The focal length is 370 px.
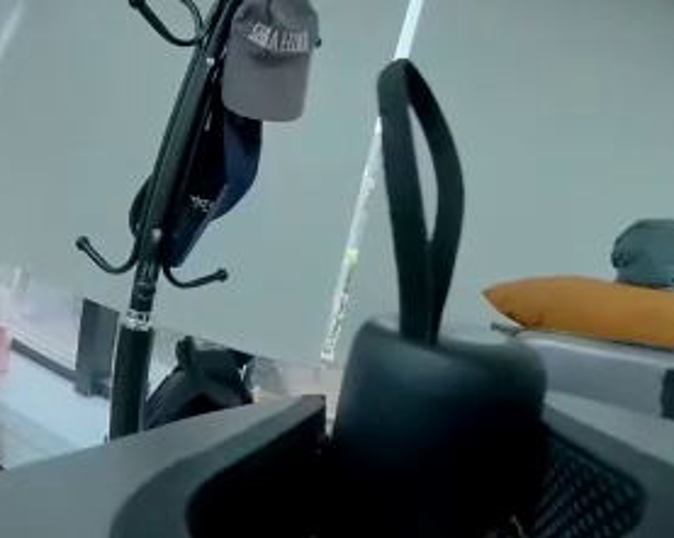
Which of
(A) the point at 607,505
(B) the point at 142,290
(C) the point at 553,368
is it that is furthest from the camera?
(B) the point at 142,290

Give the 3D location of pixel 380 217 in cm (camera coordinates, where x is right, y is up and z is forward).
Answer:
(12.7, 15.1, 106.8)

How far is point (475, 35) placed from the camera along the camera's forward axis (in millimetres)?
1018

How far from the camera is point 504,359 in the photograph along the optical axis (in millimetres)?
82

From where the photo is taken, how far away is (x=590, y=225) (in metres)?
0.999

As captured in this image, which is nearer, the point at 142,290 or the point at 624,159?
the point at 142,290

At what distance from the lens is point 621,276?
0.526 m

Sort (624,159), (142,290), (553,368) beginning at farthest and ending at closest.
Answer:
(624,159) > (142,290) > (553,368)

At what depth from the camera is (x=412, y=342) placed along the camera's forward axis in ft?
0.282

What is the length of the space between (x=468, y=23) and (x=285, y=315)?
1.129 m

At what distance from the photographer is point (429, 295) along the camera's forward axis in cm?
8.4

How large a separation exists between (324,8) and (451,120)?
1.913 ft

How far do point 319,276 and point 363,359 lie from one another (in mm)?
996

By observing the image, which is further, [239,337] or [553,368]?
[239,337]

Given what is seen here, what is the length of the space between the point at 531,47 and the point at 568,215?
60.7 cm

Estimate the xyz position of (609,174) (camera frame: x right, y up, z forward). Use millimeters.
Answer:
(906, 309, 986)

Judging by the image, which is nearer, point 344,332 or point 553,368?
point 553,368

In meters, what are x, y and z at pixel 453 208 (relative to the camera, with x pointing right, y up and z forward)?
(0.031, 0.016, 0.092)

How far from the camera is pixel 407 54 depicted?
1.046m

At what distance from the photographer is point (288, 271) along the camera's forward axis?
3.602 feet

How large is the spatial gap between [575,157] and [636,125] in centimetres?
31.4

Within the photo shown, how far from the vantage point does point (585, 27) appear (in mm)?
969

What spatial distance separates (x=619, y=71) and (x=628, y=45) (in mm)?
151
